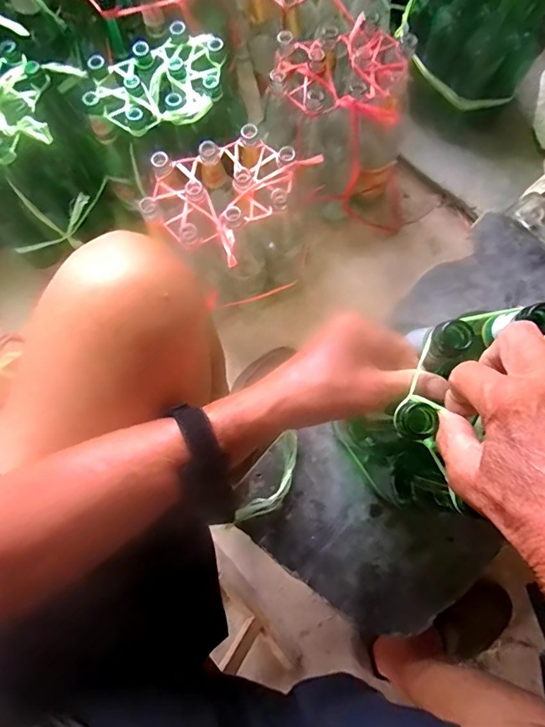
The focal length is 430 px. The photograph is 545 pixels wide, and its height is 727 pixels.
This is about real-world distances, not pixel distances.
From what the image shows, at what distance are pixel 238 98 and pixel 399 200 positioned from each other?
369 mm

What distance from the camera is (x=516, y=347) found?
267 millimetres

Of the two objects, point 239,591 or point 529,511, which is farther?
point 239,591

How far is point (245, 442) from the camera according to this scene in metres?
0.305

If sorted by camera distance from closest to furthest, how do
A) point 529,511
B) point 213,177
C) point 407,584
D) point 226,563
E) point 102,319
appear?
point 529,511 → point 102,319 → point 407,584 → point 213,177 → point 226,563

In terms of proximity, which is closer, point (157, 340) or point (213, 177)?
point (157, 340)

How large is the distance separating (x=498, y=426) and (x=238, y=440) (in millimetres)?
163

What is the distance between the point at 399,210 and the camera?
87.9cm

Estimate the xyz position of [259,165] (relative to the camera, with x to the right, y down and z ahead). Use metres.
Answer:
(-0.019, -0.287, 0.618)

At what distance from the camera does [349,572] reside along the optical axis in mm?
528

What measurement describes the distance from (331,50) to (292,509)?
0.690m

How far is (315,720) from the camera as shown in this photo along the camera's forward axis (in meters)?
0.382

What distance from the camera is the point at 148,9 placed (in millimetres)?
699

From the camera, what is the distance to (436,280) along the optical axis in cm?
59.6

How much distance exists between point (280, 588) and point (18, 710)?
500 millimetres

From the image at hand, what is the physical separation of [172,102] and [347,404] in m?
0.568

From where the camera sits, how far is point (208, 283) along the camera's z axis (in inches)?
26.18

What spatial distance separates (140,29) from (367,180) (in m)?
0.483

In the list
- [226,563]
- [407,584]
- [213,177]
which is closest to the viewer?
[407,584]

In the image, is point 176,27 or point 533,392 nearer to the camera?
point 533,392

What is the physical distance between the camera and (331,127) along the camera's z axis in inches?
28.82

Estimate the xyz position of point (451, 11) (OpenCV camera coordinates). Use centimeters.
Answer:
(31.4, -61.6, 74.9)

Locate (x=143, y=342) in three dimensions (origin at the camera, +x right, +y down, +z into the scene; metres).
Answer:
(-0.087, -0.015, 0.291)
